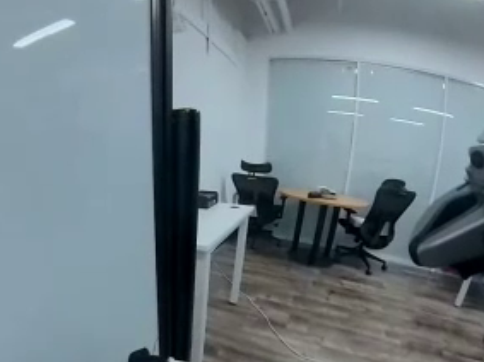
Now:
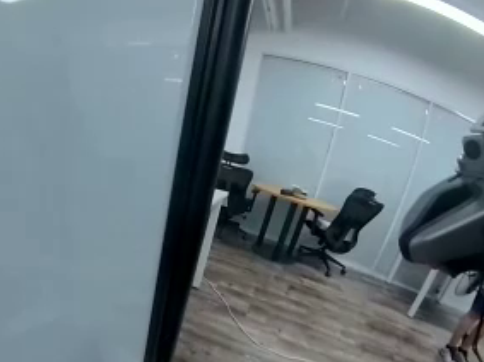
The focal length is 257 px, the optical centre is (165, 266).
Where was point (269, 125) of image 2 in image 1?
[288, 127]
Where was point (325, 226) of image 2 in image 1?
[359, 223]
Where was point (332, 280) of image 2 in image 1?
[373, 278]
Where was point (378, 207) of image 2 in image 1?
[410, 196]
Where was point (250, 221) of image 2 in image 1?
[282, 227]
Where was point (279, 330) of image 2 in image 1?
[321, 338]
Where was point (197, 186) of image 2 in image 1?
[179, 289]
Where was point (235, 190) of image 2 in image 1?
[262, 200]
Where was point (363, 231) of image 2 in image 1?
[398, 223]
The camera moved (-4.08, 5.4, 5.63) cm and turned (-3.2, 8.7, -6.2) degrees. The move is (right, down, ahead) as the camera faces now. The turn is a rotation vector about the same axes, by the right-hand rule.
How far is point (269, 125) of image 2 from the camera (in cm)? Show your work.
Match in image 1: (288, 127)
Lens distortion: too large to triangulate
Depth ≈ 293.3 cm
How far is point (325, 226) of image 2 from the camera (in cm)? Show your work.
Match in image 1: (359, 223)
Lens distortion: too large to triangulate
Depth ≈ 278.1 cm
